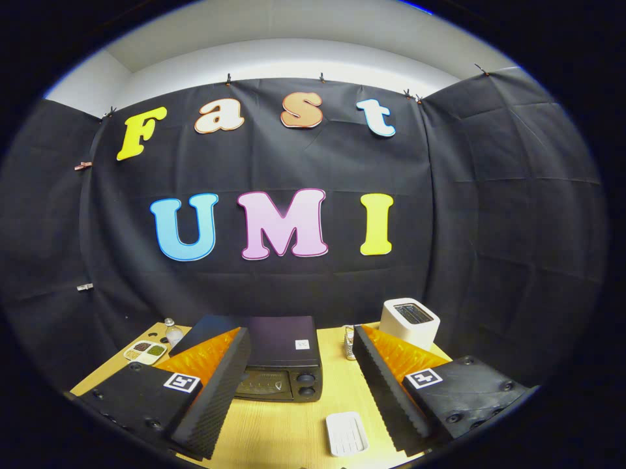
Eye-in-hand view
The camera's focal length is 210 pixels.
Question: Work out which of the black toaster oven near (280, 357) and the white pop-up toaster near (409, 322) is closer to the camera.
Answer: the black toaster oven

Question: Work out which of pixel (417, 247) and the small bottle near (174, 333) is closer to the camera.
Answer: the small bottle near (174, 333)

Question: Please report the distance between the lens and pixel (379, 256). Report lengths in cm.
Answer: 90.8 cm

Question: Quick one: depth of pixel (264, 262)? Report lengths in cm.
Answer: 83.2 cm

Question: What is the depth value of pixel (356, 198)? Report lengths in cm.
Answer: 88.3 cm

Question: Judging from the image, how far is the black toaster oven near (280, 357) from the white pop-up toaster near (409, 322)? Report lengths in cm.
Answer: 35.1 cm

